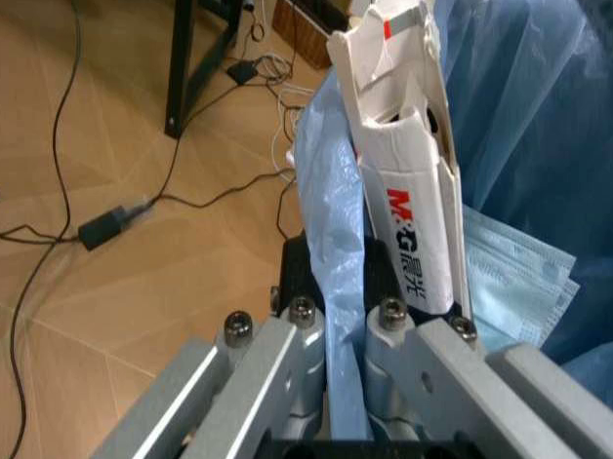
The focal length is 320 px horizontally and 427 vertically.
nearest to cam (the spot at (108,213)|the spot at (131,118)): The spot at (108,213).
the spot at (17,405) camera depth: 64.2 cm.
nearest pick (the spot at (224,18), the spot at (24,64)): The spot at (24,64).
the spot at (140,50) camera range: 136.0 cm.
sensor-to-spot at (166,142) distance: 115.7 cm.
